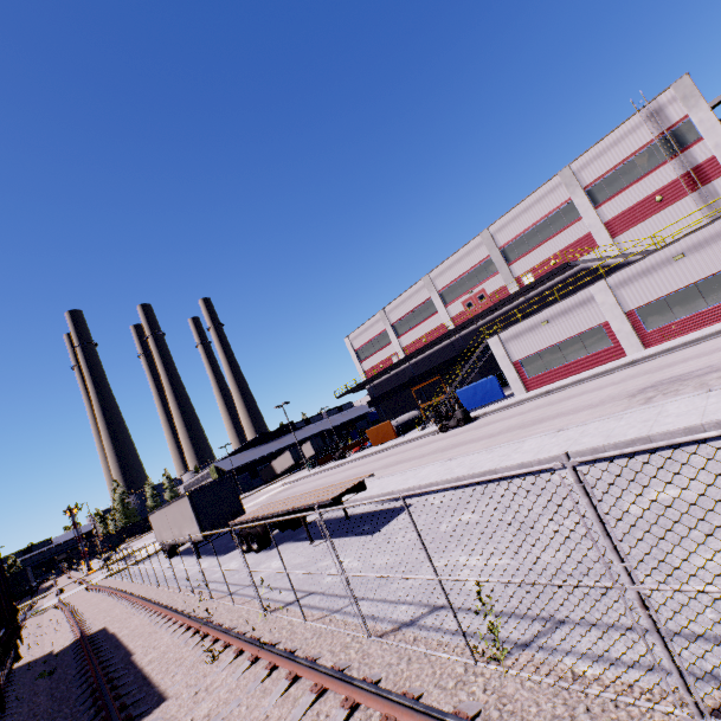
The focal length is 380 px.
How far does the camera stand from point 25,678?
40.9 feet

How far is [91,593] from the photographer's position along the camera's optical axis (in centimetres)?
2678

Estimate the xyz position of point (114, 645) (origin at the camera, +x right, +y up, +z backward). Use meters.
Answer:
(-7.48, -8.69, -11.56)

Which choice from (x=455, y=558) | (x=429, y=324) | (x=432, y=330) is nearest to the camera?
(x=455, y=558)

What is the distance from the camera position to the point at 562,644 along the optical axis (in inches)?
162

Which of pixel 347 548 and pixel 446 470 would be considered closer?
pixel 347 548

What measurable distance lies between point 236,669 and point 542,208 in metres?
36.5

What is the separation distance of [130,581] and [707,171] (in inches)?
1819

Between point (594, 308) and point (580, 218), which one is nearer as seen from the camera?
point (594, 308)

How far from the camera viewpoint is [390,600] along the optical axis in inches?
271

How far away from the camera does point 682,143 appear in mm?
25702

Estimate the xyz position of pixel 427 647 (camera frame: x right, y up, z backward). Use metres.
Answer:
(0.91, -3.86, -5.05)

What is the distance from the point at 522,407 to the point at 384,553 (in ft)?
54.1

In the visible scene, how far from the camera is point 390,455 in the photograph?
1205 inches

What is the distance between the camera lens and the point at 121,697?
300 inches

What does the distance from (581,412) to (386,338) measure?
3433cm

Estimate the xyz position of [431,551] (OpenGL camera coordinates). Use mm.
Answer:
(1701, -4561, -8983)

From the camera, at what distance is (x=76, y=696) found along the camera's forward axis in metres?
8.94

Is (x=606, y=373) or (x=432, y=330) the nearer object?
(x=606, y=373)

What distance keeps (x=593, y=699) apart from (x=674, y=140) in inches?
1377

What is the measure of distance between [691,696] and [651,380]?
15.5 m

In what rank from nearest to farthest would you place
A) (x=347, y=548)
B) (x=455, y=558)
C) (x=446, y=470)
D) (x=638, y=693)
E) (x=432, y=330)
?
(x=638, y=693) < (x=455, y=558) < (x=347, y=548) < (x=446, y=470) < (x=432, y=330)

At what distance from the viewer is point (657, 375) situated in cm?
1543
